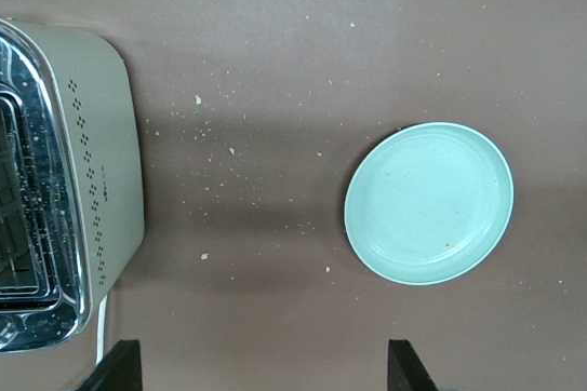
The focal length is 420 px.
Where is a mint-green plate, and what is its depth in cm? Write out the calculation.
Pixel: (431, 193)
Endpoints: (367, 265), (491, 141)
Span in the image = √((491 - 367)² + (265 - 141)²) = 175 px
Real span ≈ 20.1 cm
Depth = focal length · real span / span in the image = 420 · 20.1 / 175 = 48.2 cm
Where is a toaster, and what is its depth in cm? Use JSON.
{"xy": [44, 213], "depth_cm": 28.8}
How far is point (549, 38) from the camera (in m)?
0.456
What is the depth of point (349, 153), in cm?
48.0
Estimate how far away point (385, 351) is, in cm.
56.7
